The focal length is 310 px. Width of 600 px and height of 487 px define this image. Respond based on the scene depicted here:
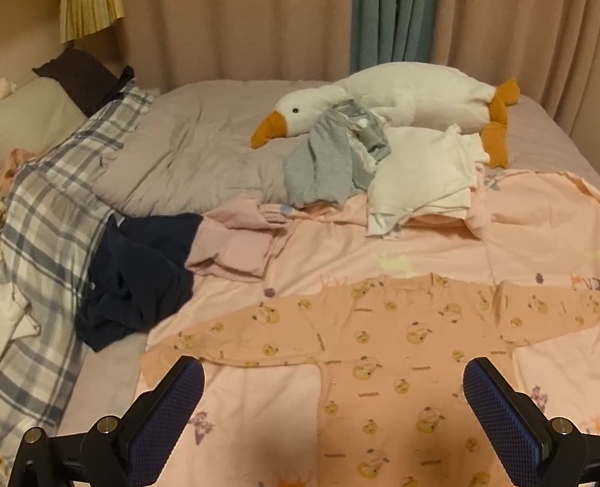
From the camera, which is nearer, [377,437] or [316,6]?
[377,437]

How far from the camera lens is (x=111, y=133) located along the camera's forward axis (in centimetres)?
83.7

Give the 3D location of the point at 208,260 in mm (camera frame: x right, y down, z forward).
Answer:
(-188, 32, 617)

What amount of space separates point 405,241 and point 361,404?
363 mm

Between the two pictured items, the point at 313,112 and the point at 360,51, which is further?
the point at 360,51

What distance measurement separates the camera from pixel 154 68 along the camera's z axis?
1178 mm

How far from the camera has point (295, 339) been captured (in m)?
0.520

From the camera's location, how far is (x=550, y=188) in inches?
25.12

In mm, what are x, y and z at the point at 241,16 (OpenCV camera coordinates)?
(-276, -956, 1034)

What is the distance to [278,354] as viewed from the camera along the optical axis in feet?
1.650

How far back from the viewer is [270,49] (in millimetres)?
1145

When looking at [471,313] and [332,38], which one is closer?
[471,313]

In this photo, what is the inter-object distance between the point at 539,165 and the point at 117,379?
1220 mm

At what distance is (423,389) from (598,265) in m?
0.592

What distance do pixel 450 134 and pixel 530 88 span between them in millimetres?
979

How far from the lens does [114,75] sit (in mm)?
1018

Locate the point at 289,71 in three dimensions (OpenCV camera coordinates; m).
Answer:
(-0.066, -0.756, 1.216)

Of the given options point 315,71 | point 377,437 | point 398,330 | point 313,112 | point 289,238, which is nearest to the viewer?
point 377,437

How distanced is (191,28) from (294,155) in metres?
0.922

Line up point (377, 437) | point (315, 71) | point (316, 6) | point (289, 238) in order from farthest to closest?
point (315, 71) → point (316, 6) → point (289, 238) → point (377, 437)

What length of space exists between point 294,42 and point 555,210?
45.45 inches

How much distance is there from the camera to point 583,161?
2.464 feet

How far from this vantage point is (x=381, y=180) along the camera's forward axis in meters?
0.661
